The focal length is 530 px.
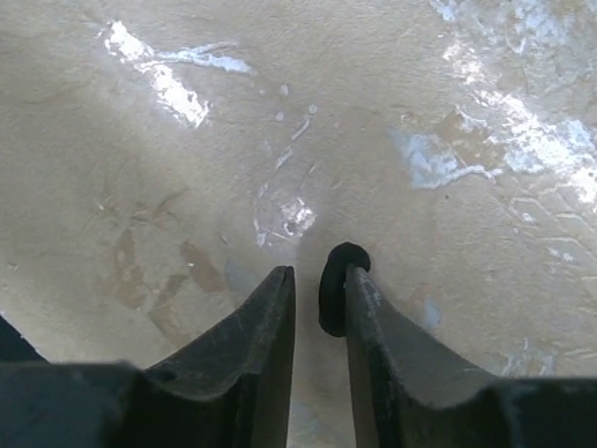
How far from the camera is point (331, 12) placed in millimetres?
152

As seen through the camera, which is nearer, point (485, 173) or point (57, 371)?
point (57, 371)

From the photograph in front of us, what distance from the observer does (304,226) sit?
0.165 metres

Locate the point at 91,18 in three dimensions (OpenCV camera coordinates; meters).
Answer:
(-0.064, -0.064, 0.166)

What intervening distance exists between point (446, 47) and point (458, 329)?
0.084m

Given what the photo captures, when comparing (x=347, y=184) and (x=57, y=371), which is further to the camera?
(x=347, y=184)

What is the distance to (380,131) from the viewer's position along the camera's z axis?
0.510ft

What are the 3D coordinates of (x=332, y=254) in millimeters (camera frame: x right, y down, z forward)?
(11, 9, 164)

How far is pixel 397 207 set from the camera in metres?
0.159

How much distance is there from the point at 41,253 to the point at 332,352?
104 millimetres

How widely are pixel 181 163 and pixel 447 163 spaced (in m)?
0.082

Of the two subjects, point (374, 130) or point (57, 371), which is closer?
point (57, 371)

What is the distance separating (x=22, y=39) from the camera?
171mm

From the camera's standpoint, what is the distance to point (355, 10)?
0.151m

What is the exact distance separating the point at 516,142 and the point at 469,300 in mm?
49

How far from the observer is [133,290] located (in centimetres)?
18.0

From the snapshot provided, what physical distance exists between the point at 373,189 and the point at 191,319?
0.243ft

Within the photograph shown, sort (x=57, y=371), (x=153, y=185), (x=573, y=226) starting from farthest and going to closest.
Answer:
(x=153, y=185), (x=573, y=226), (x=57, y=371)

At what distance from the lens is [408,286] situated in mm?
162

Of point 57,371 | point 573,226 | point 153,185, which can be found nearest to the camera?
point 57,371

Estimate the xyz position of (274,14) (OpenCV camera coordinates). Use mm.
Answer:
(-7, -62, 155)

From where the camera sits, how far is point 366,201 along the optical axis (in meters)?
0.160

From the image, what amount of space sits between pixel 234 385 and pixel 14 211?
146mm
